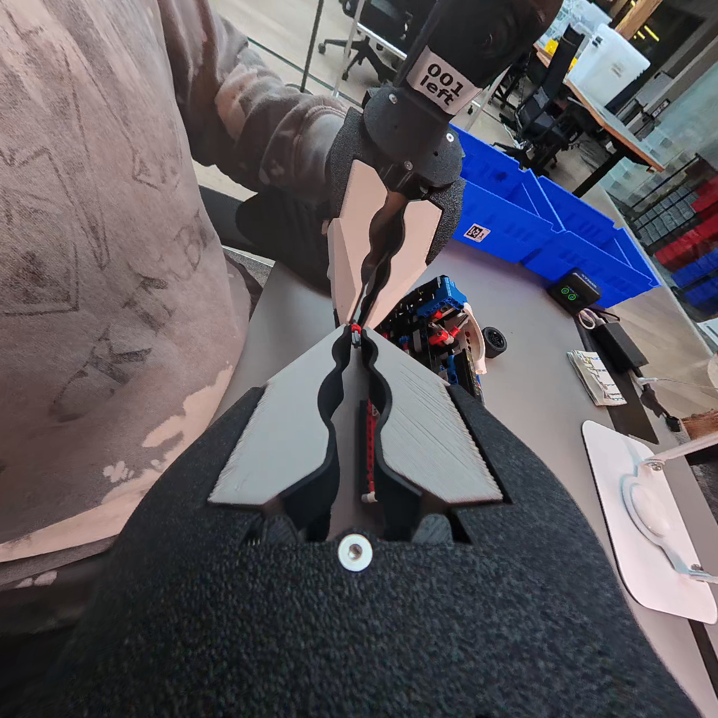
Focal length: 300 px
The camera is separated from the spot at <412, 493> by 6.7 centimeters.
From where the picture was taken, the spot at <520, 499> is about 6.4 centimeters away.
Between the spot at <542, 164> and the spot at <477, 427>, the one closer to the camera is the spot at <477, 427>.
From where the picture was taken, the spot at <481, 476> is about 6.9 centimeters away.
